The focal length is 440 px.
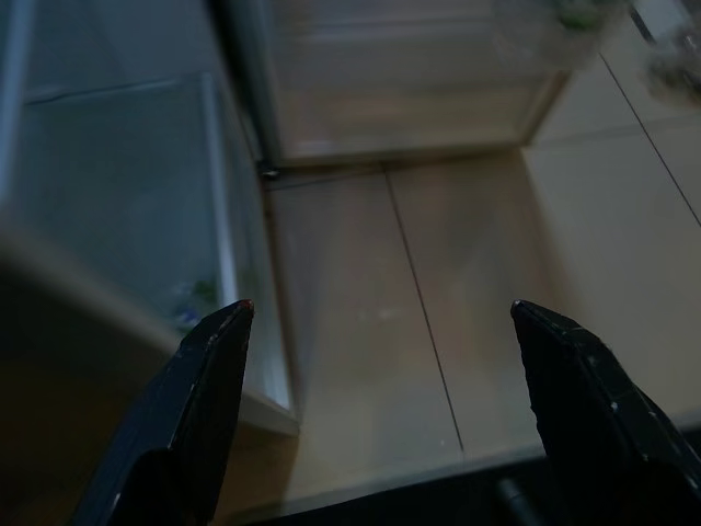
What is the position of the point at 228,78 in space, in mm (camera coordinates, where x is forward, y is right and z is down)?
(543, -151, -232)

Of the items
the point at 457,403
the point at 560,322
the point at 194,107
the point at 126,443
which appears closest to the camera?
the point at 126,443

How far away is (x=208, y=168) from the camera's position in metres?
0.472

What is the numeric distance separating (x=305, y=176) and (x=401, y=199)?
0.197 metres

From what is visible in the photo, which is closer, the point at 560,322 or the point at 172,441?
the point at 172,441

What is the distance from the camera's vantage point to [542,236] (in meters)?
0.820

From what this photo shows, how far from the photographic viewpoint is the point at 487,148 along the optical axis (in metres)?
0.874

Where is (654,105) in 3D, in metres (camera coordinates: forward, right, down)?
(0.922, 0.648, -0.338)

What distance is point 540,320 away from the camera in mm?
95

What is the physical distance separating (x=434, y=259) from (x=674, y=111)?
623mm

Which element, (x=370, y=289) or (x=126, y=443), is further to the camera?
(x=370, y=289)

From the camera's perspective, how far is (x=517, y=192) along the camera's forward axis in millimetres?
850

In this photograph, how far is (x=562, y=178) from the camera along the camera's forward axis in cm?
86.0

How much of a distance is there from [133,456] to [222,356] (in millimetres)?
26

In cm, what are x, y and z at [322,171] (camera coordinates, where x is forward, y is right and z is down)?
(88.2, -5.5, -18.7)

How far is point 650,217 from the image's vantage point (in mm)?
822

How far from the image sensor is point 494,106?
0.815m

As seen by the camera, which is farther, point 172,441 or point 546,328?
point 546,328

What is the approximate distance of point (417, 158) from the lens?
878mm

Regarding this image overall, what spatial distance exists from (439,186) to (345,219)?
7.76 inches

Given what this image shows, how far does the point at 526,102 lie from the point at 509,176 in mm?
139

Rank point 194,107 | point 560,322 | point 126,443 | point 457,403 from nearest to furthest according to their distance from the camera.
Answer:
point 126,443 → point 560,322 → point 194,107 → point 457,403

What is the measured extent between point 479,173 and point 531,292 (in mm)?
252
